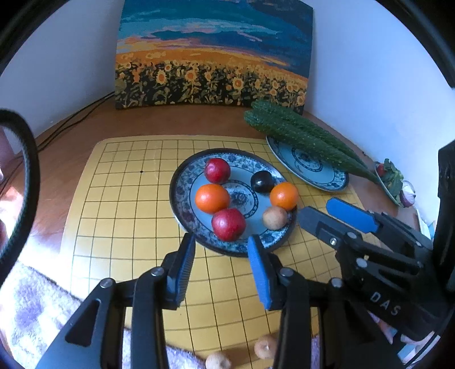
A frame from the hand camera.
1. Teleop here, how wide is the red apple seen at x=228, y=222 so I can set the jaws?
1) 3.0 centimeters
2) 9.8 centimeters
3) 5.4 centimeters
1
2. Q: distance between the red apple seen at x=228, y=222 and the yellow grid board seen at x=122, y=227?
1) 19.4 centimeters
2) 6.1 centimeters
3) 10.9 centimeters
3
